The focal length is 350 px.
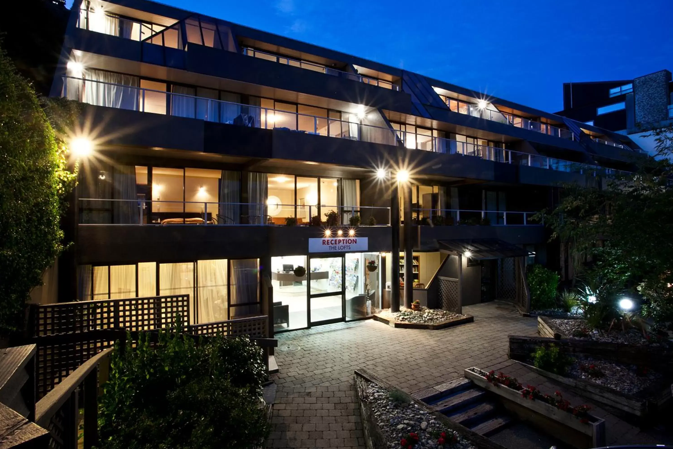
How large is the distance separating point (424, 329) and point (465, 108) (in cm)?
1493

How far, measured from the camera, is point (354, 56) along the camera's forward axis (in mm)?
17998

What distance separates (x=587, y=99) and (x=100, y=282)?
5313 cm

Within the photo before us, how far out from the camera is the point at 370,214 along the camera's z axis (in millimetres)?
15228

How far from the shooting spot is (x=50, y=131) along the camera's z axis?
6.74 meters

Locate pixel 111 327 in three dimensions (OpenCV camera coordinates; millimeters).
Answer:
(-5034, 2308, 7845)

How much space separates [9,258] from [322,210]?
34.4 ft

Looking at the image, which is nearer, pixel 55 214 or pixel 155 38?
pixel 55 214

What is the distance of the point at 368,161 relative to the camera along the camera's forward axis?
13587 millimetres

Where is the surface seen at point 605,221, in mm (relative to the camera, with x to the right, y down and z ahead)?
(7957, -94, 10386)

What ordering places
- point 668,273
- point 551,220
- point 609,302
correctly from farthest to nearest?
point 551,220 > point 609,302 > point 668,273

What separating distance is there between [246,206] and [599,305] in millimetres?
12230

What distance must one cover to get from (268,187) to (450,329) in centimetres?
851

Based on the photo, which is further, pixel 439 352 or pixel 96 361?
pixel 439 352

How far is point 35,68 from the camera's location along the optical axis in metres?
16.2

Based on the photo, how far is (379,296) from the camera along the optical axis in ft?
48.0

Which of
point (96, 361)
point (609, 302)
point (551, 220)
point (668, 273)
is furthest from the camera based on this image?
point (551, 220)

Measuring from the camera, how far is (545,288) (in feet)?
51.4

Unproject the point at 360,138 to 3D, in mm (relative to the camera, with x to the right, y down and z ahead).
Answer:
(1039, -3701, 15180)

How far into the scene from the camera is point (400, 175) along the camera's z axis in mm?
14214

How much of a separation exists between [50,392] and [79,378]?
482 mm

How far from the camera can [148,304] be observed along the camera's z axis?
26.4 ft

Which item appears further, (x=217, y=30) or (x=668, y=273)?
(x=217, y=30)
